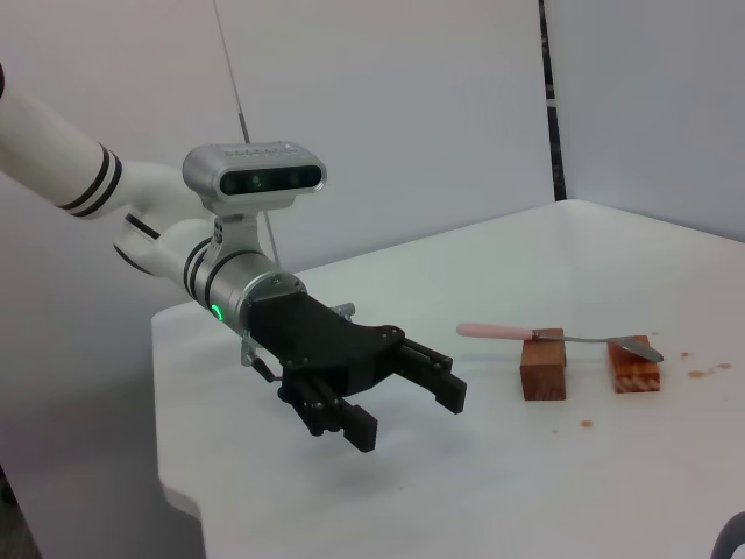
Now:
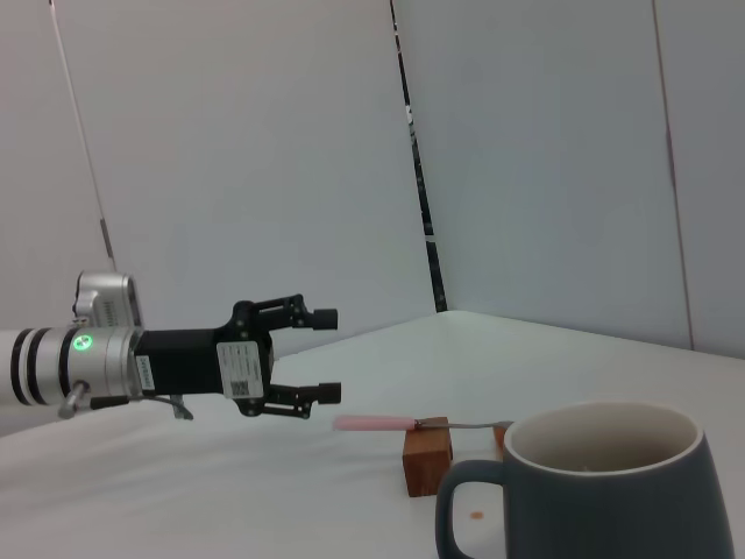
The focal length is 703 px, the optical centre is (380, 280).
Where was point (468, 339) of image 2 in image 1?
[586, 237]
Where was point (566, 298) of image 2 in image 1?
[692, 200]
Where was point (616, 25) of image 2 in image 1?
out of view
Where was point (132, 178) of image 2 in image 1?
[266, 74]
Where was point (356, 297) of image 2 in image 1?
[475, 188]
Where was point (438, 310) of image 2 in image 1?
[556, 197]
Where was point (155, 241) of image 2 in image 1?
[287, 135]
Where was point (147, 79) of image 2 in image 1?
out of view
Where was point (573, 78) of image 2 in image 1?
out of view
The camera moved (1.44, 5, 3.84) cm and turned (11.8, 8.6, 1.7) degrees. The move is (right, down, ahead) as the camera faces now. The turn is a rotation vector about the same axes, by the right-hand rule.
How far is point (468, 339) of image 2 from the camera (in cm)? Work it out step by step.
In image 1: (586, 237)
Lens distortion: small
Without the rotation = (586, 237) rotated by (-11.8, -8.6, -1.7) degrees = (477, 377)
Parallax in y = 377 - 339 = 38 px
Pixels from centre = 377 - 280 = 97 px
Depth = (focal length · move down - pixels from centre · move ahead) / parallax = (703 · 5 - 97 · 3.84) / 38 = (3515 - 372.48) / 38 = 3142.52 / 38 = 82.7 cm
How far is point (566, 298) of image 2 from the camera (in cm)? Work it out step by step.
In image 1: (692, 200)
Lens distortion: small
Without the rotation = (692, 200) rotated by (-11.8, -8.6, -1.7) degrees = (571, 339)
Parallax in y = 339 - 298 = 41 px
Pixels from centre = 339 - 280 = 59 px
Depth = (focal length · move down - pixels from centre · move ahead) / parallax = (703 · 5 - 59 · 3.84) / 41 = (3515 - 226.56) / 41 = 3288.44 / 41 = 80.2 cm
